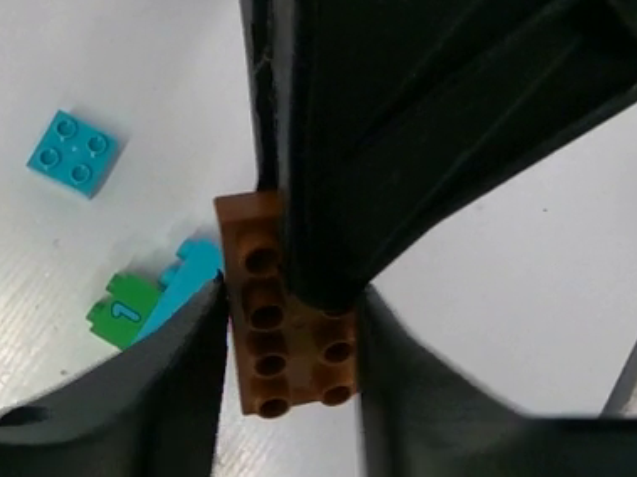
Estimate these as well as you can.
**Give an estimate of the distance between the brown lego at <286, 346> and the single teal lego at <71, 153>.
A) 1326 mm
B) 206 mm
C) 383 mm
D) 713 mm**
B)

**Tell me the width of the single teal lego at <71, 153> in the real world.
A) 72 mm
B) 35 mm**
B)

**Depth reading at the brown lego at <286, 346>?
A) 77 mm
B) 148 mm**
B)

